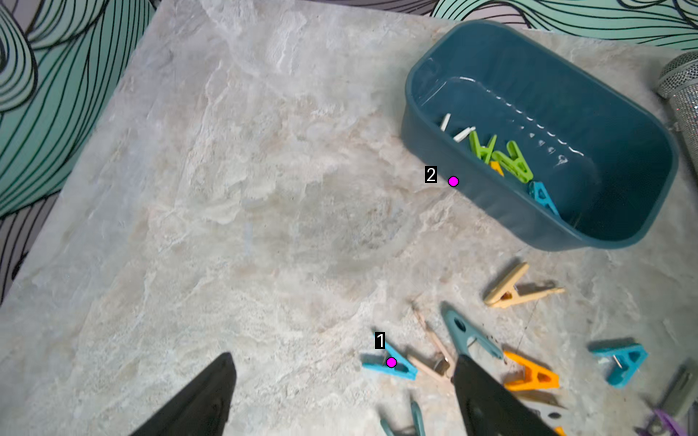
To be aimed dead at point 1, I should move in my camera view down.
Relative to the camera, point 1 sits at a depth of 21.6 centimeters.
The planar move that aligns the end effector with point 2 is 11.9 centimeters to the right and 0.4 centimeters up.
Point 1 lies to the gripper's right.
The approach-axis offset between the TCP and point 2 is 19.6 centimeters.
